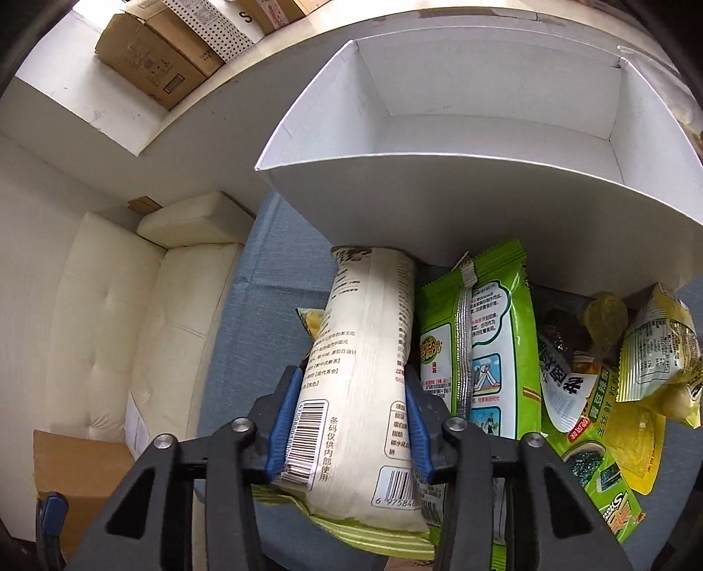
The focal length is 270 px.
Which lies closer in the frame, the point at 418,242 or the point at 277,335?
the point at 418,242

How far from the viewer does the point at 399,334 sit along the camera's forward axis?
0.128 m

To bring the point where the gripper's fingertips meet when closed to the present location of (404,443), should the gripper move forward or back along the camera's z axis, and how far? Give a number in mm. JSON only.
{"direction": "back", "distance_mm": 38}

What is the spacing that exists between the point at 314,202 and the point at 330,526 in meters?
0.173

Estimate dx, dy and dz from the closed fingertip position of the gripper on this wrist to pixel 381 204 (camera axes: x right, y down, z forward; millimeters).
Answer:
(18, -93, 15)

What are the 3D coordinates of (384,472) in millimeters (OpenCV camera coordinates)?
(14, 61, 84)

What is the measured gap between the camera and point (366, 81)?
0.220 meters

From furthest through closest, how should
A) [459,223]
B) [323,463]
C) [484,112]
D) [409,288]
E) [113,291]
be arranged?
[113,291], [484,112], [409,288], [459,223], [323,463]

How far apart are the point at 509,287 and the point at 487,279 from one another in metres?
0.016

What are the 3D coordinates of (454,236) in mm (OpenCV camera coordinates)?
(65, -41, 149)

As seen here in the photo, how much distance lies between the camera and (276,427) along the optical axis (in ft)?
0.266

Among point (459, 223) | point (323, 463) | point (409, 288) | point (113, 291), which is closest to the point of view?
point (323, 463)

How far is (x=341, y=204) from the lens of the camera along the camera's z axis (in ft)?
0.516

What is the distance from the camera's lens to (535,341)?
0.093 metres

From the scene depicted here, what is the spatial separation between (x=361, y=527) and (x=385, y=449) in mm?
33

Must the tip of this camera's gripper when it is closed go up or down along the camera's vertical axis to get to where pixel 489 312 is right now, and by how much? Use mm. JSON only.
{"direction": "up", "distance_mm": 33}

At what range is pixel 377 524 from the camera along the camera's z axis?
7.4cm

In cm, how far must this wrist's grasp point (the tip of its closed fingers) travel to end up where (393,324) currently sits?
3.4

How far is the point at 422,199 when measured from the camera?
0.415 feet

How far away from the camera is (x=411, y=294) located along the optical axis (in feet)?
0.517

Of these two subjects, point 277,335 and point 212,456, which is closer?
point 212,456

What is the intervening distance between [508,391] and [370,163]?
0.370 feet

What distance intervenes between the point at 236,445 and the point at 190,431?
769mm

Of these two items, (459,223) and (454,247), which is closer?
(459,223)

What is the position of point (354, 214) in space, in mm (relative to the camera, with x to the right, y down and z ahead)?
(5, -57, 165)

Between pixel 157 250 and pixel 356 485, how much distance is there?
1.273m

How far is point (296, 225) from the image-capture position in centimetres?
28.5
